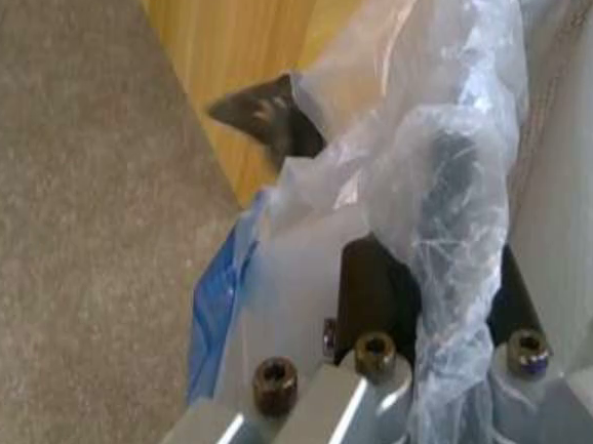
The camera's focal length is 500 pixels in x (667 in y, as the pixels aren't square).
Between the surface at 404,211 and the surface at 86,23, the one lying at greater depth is the surface at 86,23.
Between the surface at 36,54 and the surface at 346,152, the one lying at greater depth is the surface at 36,54.
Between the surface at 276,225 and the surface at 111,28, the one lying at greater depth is the surface at 111,28.
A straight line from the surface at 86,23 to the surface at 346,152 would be 56.7 cm long.
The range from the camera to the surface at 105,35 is 63.2 cm.
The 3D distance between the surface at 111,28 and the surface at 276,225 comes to 54.4 cm.
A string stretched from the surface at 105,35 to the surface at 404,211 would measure 59.1 cm.
